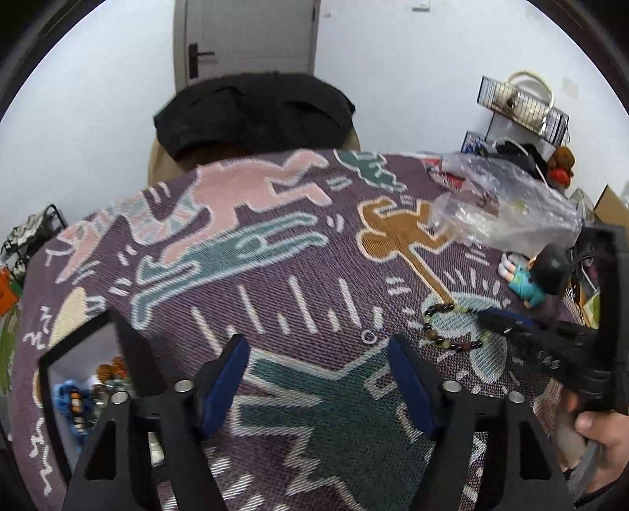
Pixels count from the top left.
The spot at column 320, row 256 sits 251 millimetres from the camera.
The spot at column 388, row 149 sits 1016 millimetres from the camera.
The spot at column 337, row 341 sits 191 millimetres from the camera.
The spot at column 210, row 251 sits 245 millimetres from the camera.
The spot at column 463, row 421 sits 52 millimetres from the camera.
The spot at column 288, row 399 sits 157 millimetres from the camera.
